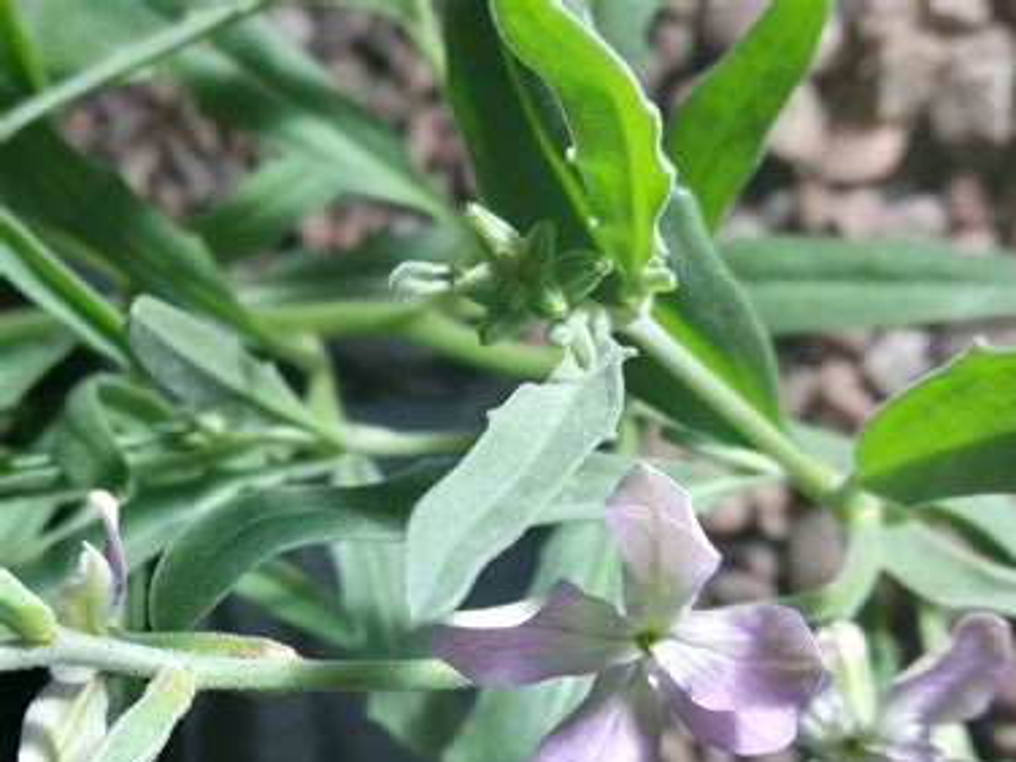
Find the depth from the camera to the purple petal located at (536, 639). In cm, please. 23.3 cm
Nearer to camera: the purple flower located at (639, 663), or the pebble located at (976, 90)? the purple flower
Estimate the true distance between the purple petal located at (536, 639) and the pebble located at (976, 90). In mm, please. 182 mm
